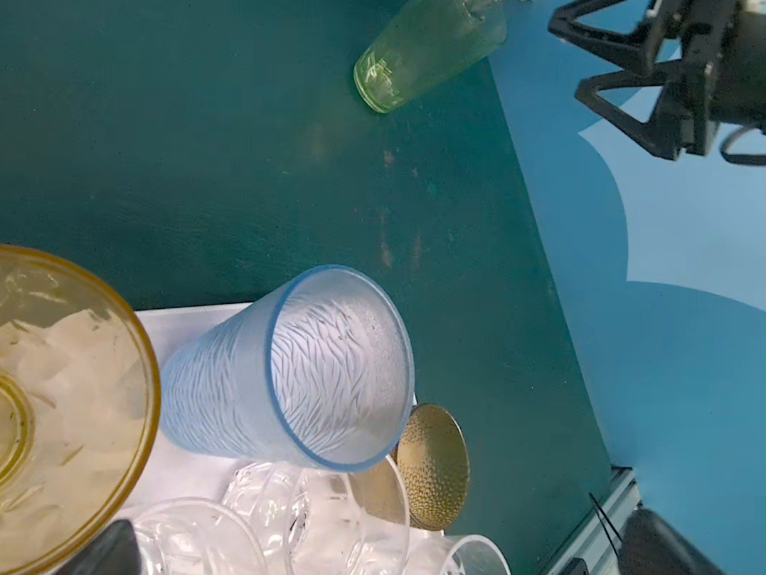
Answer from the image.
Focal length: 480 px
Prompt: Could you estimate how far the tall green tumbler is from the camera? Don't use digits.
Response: Forty-one centimetres

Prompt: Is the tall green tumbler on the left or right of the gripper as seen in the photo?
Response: Right

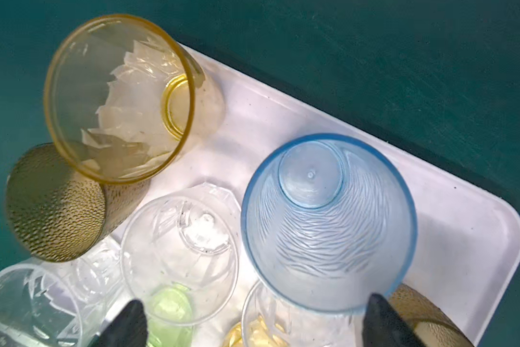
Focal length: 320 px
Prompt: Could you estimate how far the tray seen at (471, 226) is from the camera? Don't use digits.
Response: Twenty-eight centimetres

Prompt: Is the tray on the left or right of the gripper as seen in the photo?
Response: Right

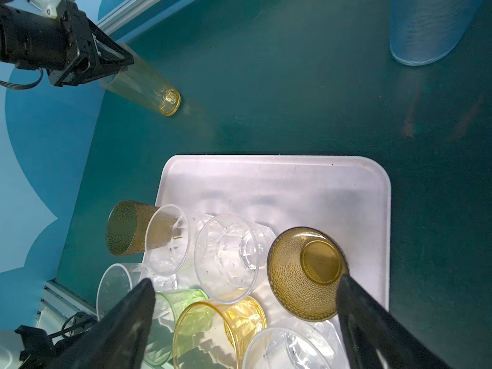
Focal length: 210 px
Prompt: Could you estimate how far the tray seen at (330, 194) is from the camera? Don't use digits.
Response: Twenty-seven centimetres

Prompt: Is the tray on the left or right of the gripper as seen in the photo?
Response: Right

